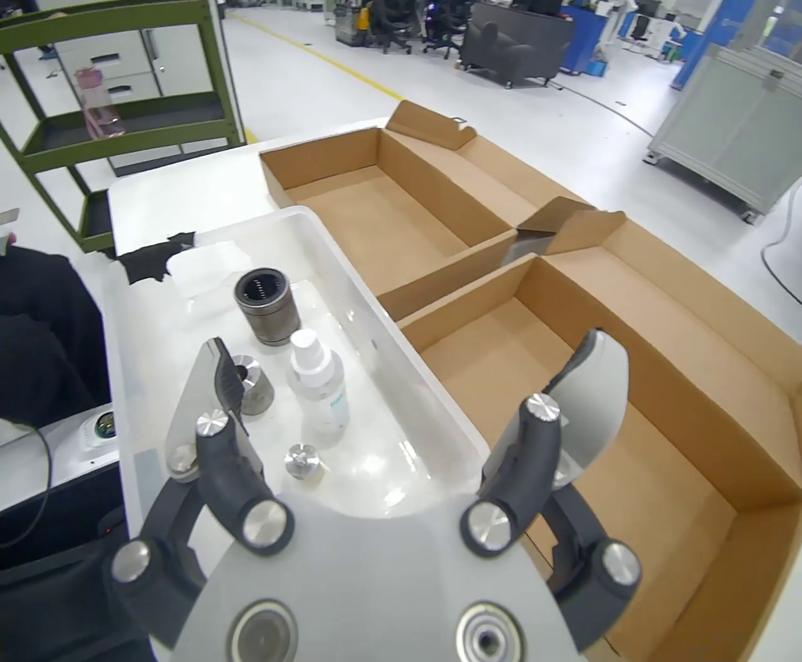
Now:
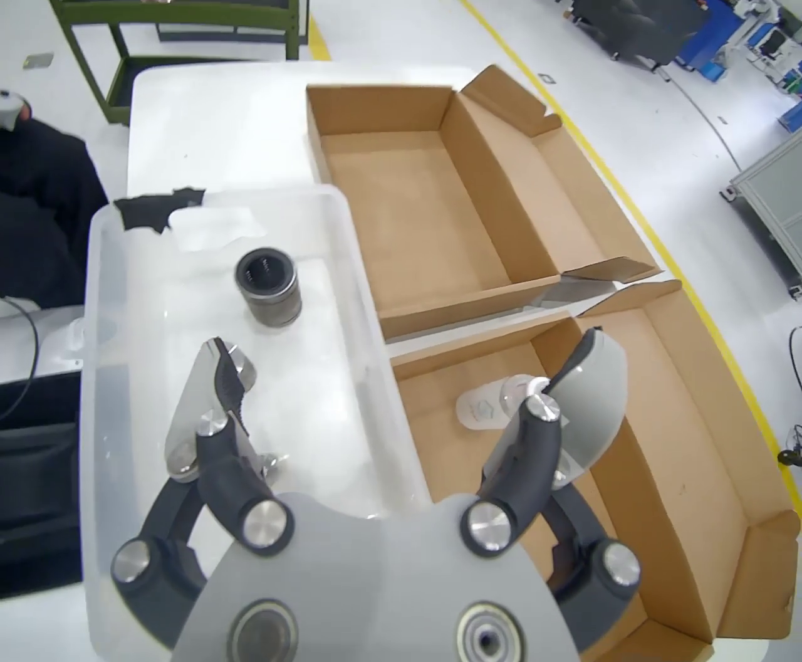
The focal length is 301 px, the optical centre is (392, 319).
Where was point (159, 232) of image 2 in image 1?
[160, 280]
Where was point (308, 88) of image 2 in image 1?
[261, 154]
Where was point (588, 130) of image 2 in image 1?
[508, 148]
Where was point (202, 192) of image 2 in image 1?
[192, 233]
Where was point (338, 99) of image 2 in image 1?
[288, 157]
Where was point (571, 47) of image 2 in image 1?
[471, 90]
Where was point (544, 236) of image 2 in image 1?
[490, 206]
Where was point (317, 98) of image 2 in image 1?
[270, 159]
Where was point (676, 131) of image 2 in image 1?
[583, 125]
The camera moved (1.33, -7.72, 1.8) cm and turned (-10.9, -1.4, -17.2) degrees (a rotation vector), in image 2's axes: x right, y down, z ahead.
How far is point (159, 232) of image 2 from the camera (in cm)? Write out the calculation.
Match in image 1: (160, 280)
Lens distortion: small
Without the rotation = (160, 280) rotated by (10.9, 1.4, 17.2) degrees = (188, 151)
Shift in y = 151 - 232 = -81 px
Pixels from centre = 151 - 319 = -168 px
Depth = (focal length · move down - pixels from centre · move ahead) / shift = (301 · (-7.72) - (-168) · 1.8) / (-81) = (-2323.72 - (-302.4)) / (-81) = -2021.32 / (-81) = 25.0 cm
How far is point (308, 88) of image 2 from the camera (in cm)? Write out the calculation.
Match in image 1: (261, 154)
Lens distortion: too large to triangulate
Depth ≈ 35.3 cm
